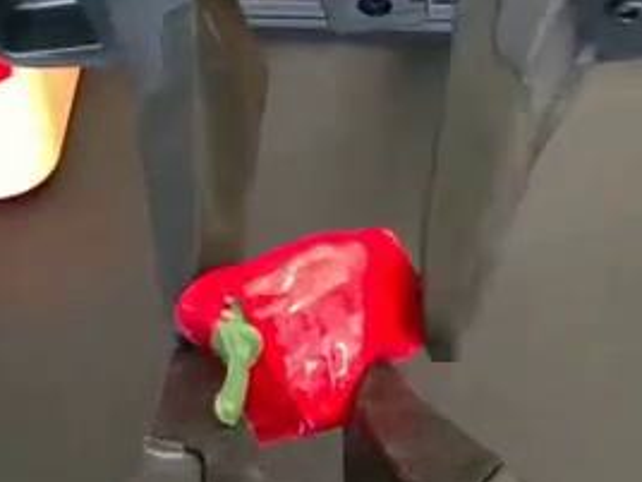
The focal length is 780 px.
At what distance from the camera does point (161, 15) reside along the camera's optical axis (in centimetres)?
12.1

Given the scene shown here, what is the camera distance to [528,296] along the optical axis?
0.369 meters

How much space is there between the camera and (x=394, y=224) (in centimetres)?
40.2

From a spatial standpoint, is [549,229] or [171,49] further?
[549,229]

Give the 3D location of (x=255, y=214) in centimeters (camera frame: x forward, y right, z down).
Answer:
(40.7, -3.5, -1.3)

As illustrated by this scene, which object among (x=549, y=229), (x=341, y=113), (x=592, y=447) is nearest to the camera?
(x=592, y=447)

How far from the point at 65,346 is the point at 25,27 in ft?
0.674

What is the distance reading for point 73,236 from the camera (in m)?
0.397

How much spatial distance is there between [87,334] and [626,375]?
0.780 feet

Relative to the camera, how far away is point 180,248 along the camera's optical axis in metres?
0.110

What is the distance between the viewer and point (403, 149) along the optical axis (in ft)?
1.449

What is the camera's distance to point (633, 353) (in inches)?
13.61

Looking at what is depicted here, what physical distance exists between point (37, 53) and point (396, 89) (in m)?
0.327

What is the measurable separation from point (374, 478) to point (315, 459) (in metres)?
0.223

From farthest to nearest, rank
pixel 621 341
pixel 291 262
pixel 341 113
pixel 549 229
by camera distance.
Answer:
pixel 341 113 → pixel 549 229 → pixel 621 341 → pixel 291 262

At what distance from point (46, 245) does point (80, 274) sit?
2.9 centimetres

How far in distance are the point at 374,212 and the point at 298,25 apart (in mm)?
179

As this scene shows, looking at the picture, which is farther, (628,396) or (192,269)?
(628,396)

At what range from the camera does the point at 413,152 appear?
1.444 feet

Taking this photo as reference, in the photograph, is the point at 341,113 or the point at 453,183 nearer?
the point at 453,183

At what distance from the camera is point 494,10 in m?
0.109

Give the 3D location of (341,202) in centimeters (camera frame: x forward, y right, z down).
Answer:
(41.3, 1.0, -2.0)

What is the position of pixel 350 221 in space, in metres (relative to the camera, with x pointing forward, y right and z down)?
(0.403, 0.014, -0.009)
